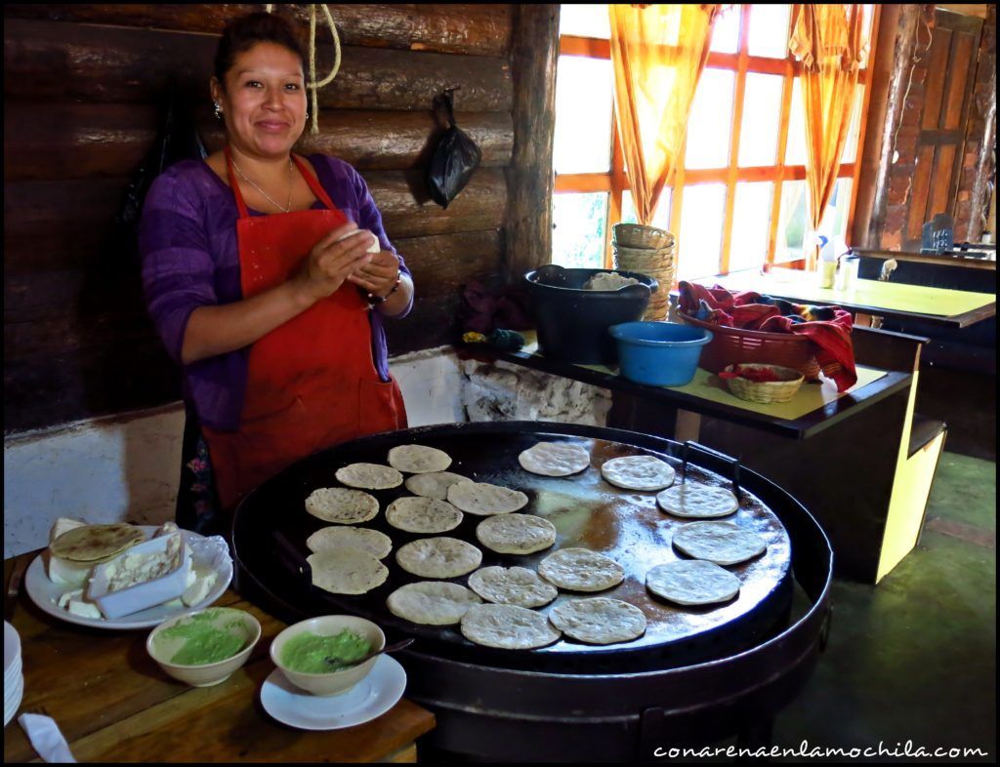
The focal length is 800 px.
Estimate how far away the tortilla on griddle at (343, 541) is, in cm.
193.8
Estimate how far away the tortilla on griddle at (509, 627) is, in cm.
161.1
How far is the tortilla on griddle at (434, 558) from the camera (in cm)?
189.6
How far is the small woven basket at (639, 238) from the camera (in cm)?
380.7
